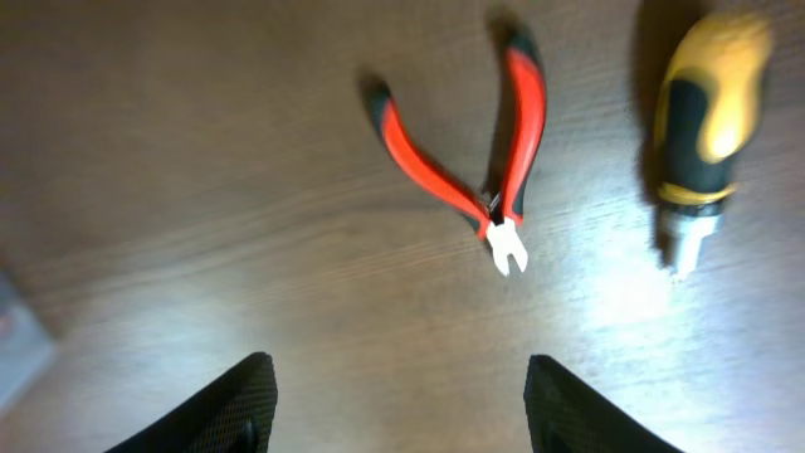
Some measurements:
Query: Specify the displacement of the fingertips to the yellow-and-black handled screwdriver at (x=708, y=107), resolved along the gripper's left-right, up-down and forward-back axes. (Unit: inches) A rough figure will do.
Result: 4 inches right / 2 inches up / 3 inches forward
